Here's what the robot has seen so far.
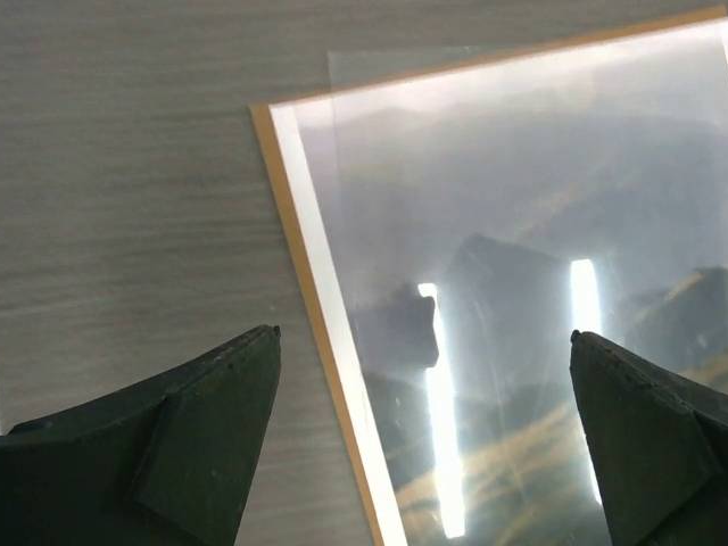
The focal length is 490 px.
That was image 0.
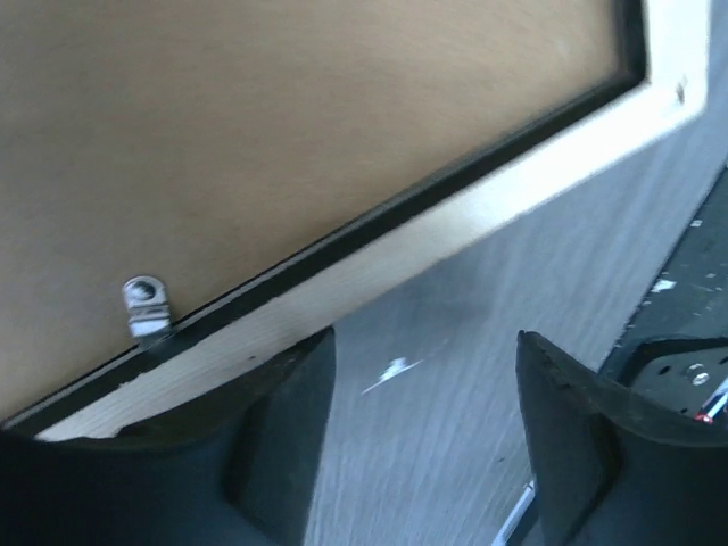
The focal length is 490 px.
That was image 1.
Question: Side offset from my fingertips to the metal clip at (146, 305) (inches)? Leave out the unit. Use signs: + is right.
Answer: -2.5

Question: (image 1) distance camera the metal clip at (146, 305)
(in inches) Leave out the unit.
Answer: 4.5

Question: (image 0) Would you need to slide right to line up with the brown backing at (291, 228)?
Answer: nope

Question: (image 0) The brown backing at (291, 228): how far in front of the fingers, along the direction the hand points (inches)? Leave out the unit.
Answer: 4.5

